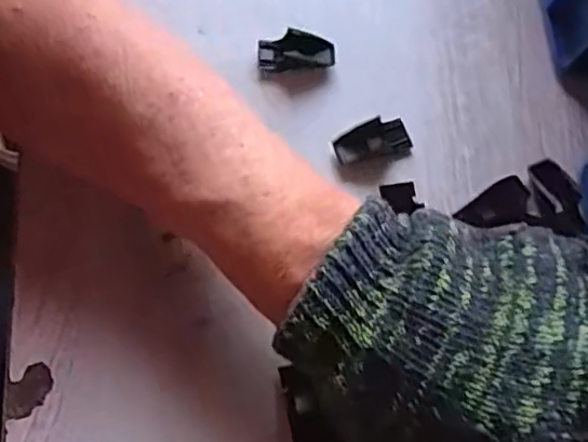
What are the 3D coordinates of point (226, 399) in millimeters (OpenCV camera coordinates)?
(-32, 85, 321)

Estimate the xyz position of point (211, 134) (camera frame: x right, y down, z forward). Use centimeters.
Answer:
(-3.4, -3.5, 27.5)

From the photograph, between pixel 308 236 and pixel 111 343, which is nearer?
pixel 308 236

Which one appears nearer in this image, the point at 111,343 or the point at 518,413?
the point at 518,413

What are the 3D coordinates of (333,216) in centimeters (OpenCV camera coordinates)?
(1.6, -0.2, 27.2)

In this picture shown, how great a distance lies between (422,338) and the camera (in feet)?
0.772

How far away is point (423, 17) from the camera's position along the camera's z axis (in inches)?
15.37

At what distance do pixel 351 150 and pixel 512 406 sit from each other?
6.89 inches

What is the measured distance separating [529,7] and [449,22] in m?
0.049

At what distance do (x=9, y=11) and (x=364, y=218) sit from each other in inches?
6.51

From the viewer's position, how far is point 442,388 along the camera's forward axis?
0.229m

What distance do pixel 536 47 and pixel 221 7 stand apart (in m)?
0.182

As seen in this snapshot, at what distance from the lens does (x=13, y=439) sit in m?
0.306

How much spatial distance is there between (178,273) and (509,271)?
16.6 centimetres

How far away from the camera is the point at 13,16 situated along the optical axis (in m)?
0.269

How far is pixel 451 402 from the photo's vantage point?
0.746ft

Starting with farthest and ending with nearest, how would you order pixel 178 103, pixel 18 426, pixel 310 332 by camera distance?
1. pixel 18 426
2. pixel 178 103
3. pixel 310 332

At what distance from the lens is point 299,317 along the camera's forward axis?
25.2 cm

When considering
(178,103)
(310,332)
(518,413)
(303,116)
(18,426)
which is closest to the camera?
(518,413)

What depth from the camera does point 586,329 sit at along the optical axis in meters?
0.234

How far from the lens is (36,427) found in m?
0.308

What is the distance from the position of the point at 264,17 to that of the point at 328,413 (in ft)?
0.744
